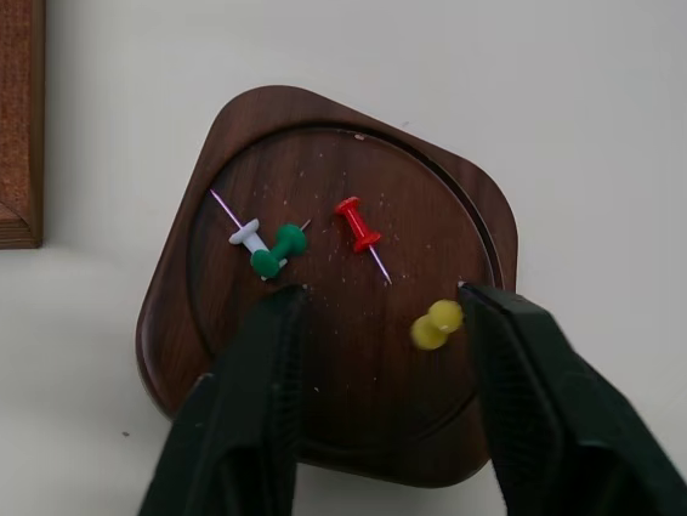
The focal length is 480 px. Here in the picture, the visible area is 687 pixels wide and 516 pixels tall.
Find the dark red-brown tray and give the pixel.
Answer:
[328, 378]

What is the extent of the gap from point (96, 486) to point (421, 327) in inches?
3.24

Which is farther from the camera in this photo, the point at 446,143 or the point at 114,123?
the point at 446,143

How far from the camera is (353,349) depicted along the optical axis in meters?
0.122

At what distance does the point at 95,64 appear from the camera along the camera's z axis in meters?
0.123

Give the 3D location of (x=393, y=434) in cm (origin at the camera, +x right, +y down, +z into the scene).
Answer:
(1.2, 4.3, 11.6)

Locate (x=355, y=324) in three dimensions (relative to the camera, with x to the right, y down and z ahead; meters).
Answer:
(0.003, 0.017, 0.124)

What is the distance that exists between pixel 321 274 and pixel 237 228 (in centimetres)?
2.5

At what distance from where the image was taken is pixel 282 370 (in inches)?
2.66

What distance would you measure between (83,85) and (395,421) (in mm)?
116

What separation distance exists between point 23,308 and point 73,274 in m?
0.012

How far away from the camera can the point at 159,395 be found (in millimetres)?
99

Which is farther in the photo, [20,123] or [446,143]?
[446,143]

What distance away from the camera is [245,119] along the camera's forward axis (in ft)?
0.415

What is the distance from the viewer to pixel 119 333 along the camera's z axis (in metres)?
0.105

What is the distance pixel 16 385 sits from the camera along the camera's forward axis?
9.3 centimetres

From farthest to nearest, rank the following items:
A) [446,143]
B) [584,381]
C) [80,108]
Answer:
[446,143] → [80,108] → [584,381]

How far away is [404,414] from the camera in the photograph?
0.392ft
